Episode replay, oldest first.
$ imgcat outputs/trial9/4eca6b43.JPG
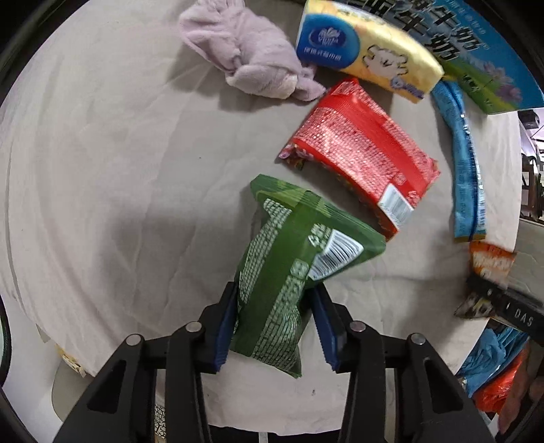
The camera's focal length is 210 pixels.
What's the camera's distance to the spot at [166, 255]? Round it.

about 11 cm

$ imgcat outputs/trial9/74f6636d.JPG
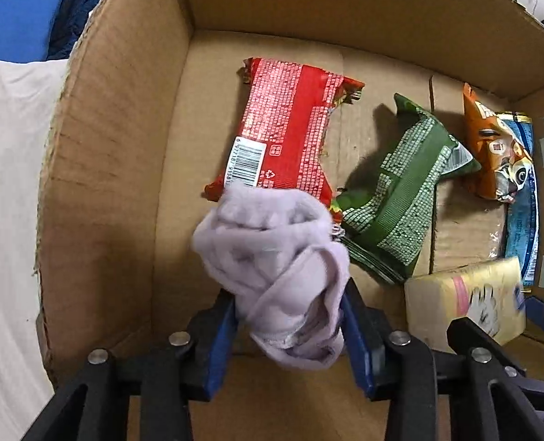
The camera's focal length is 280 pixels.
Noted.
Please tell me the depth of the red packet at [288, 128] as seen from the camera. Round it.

about 15 cm

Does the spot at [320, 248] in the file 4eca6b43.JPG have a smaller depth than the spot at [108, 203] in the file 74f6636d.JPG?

yes

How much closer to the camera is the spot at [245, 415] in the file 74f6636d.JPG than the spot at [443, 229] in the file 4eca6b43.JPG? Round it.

2 cm

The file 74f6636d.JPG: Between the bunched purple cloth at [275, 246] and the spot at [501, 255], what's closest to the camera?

the bunched purple cloth at [275, 246]

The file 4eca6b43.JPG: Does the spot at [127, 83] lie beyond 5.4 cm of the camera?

yes

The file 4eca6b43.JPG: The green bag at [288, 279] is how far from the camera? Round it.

about 8 cm

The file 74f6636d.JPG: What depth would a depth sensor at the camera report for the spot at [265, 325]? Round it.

about 10 cm

